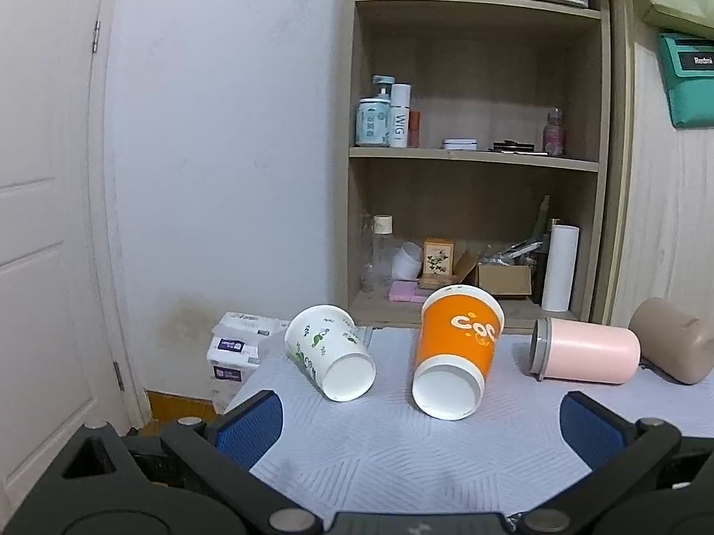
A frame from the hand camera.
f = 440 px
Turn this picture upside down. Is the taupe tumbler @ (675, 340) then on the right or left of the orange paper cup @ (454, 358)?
left

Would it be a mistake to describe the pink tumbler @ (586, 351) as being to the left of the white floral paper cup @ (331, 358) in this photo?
yes

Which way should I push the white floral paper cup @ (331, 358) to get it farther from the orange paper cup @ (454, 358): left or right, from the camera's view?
left

